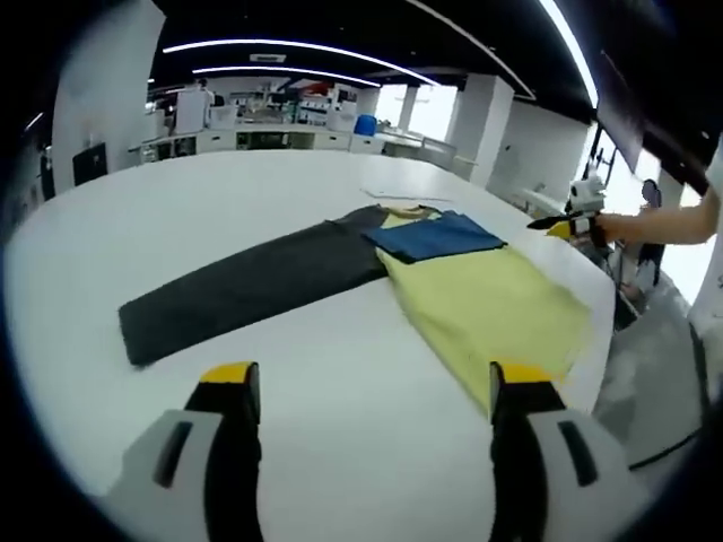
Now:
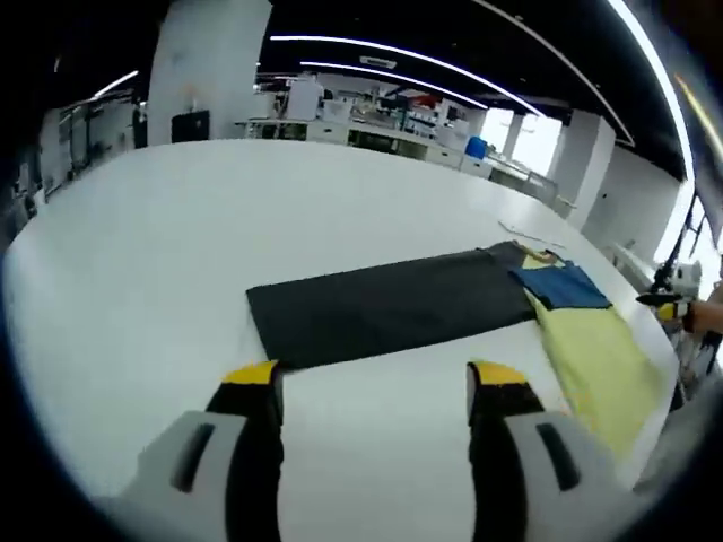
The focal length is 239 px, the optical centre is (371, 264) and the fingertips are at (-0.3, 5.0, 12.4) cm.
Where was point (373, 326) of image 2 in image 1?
[211, 313]
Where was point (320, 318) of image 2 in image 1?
[168, 317]
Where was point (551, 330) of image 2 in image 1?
[404, 283]
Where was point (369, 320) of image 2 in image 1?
[209, 308]
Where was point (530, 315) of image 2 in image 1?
[380, 273]
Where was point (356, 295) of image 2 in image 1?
[199, 289]
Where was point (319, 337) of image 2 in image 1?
[166, 333]
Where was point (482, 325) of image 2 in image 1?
[321, 292]
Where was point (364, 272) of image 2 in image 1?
[212, 266]
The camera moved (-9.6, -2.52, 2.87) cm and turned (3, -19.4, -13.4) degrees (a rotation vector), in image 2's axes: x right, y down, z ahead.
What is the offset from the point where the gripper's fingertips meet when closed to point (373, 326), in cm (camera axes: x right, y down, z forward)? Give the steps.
In image 1: (211, 313)
Lens distortion: too large to triangulate
Estimated depth ≈ 20.0 cm
Right of the camera = (x - centre x) · depth / focal length = (373 - 371) · 20.0 / 239 = 0.2 cm
Down from the camera = (y - centre y) · depth / focal length = (326 - 264) · 20.0 / 239 = 5.2 cm
Offset = (right, down, depth) - fingertips = (0.2, 5.2, 20.0) - (-0.3, 5.0, 12.4) = (0.5, 0.2, 7.6) cm
If I closed now, would that point be between the fingertips? no
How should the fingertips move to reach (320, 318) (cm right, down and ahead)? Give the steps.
In image 1: (168, 317)
Lens distortion: too large to triangulate
Estimated depth ≈ 19.5 cm
Right of the camera ≈ -4.4 cm
Down from the camera ≈ 4.6 cm
Offset = (right, down, depth) - fingertips = (-4.4, 4.6, 19.5) - (-0.3, 5.0, 12.4) = (-4.1, -0.4, 7.1) cm
If I closed now, would that point be between the fingertips? no
